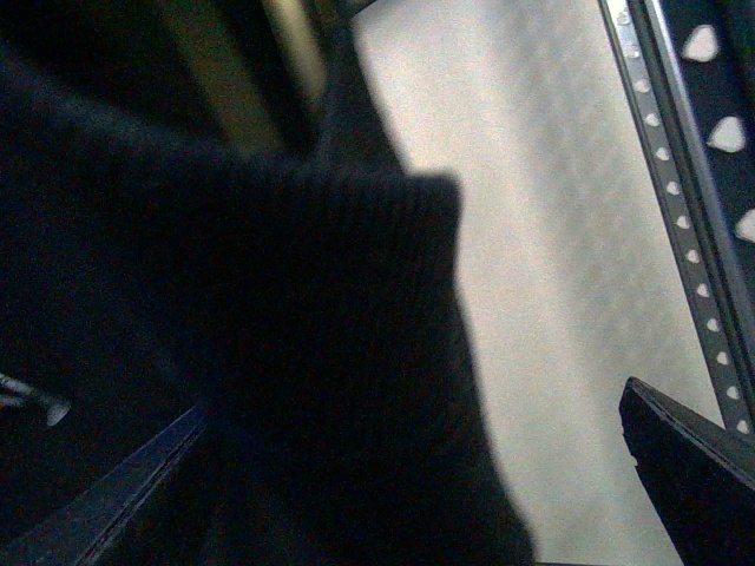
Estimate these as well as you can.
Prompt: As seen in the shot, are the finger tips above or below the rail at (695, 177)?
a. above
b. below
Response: b. below

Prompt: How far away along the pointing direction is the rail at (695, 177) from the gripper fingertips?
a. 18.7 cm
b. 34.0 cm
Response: a. 18.7 cm

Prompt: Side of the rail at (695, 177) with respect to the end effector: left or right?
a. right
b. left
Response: a. right

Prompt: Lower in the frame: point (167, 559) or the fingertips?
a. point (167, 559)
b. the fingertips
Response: a. point (167, 559)

